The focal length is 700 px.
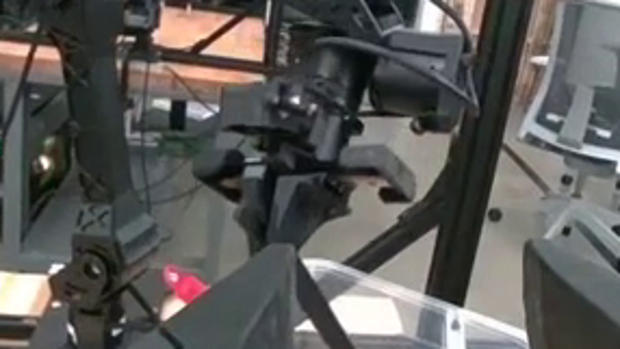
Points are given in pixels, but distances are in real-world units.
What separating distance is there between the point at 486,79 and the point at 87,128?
1.217 ft

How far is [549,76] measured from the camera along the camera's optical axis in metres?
3.006

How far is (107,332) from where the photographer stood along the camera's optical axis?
0.739 metres

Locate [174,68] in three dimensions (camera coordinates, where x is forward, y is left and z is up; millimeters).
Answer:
(1952, 369, 293)

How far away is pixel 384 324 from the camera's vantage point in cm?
70.3

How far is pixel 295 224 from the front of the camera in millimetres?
522

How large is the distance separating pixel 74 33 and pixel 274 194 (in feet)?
0.733

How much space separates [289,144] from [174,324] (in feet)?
1.465

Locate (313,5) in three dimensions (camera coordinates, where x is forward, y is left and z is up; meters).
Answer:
(0.544, -0.003, 0.131)

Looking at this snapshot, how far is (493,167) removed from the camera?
0.697 metres

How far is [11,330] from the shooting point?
777 millimetres

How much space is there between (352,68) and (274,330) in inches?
18.53

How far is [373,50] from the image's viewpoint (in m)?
0.537

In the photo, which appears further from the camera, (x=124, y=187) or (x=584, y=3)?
(x=584, y=3)

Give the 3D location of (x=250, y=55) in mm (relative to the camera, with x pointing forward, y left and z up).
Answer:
(2119, 176, 359)

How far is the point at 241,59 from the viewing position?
6.710ft

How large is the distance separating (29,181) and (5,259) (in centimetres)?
22.7

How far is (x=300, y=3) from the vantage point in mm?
545

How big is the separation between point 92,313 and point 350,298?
0.857 feet
